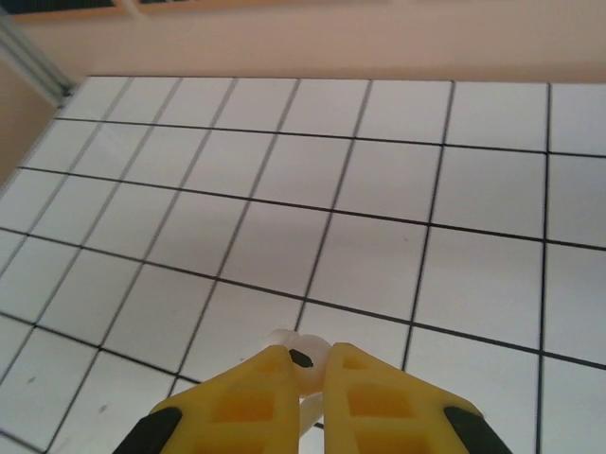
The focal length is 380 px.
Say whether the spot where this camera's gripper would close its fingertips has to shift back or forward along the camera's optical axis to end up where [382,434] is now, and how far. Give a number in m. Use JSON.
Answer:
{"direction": "back", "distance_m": 0.036}

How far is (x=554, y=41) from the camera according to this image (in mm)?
383

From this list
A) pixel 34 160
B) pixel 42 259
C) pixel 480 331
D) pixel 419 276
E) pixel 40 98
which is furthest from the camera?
pixel 40 98

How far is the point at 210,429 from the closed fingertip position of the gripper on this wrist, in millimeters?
39

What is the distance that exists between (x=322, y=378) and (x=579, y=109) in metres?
0.445

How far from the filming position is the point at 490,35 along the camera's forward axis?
0.397 meters

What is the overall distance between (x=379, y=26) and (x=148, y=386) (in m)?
0.453

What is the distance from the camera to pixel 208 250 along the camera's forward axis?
16.25 inches

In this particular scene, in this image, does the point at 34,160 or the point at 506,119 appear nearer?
the point at 506,119

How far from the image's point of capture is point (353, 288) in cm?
35.2

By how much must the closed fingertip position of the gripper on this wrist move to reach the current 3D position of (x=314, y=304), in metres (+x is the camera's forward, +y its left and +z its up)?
(0.262, -0.009, -0.035)

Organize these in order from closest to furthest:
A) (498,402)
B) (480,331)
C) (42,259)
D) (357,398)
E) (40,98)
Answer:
(357,398) → (498,402) → (480,331) → (42,259) → (40,98)

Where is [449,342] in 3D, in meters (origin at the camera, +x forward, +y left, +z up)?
(0.310, -0.122, -0.093)

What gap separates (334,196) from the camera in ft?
1.335

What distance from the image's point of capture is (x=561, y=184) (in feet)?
1.154

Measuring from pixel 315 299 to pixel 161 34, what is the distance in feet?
1.432

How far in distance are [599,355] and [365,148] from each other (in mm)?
284

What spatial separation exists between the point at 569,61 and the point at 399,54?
0.589ft

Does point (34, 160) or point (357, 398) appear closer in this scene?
point (357, 398)

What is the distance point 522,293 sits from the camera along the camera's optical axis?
0.315m

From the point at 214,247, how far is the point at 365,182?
0.180 m

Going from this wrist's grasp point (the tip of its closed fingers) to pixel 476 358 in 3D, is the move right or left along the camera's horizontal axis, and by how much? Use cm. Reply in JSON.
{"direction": "right", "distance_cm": 13.8}

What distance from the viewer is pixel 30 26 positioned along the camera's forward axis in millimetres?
583

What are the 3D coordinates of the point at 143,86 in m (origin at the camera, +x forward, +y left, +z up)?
(0.594, 0.255, 0.231)

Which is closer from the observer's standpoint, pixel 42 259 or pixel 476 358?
pixel 476 358

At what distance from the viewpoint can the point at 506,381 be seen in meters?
0.287

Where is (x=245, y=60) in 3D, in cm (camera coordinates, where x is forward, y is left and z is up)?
(52.2, 8.0, 24.0)
